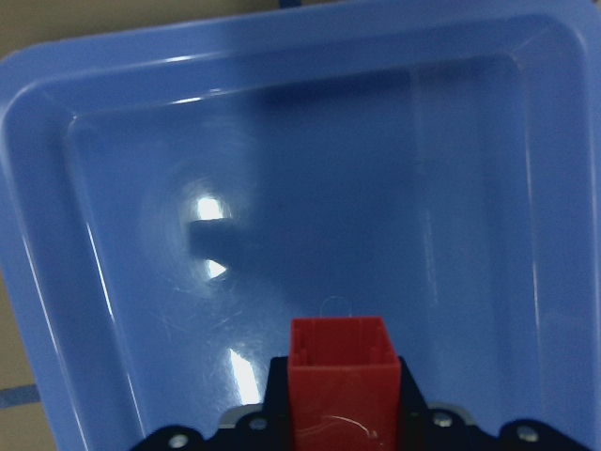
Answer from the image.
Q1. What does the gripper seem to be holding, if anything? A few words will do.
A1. A red block

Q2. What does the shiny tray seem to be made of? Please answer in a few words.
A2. Smooth plastic

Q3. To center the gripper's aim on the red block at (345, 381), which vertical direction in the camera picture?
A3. Up

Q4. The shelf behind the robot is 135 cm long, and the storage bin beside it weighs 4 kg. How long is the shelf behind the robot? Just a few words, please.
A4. 135 cm

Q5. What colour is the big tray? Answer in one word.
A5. Blue

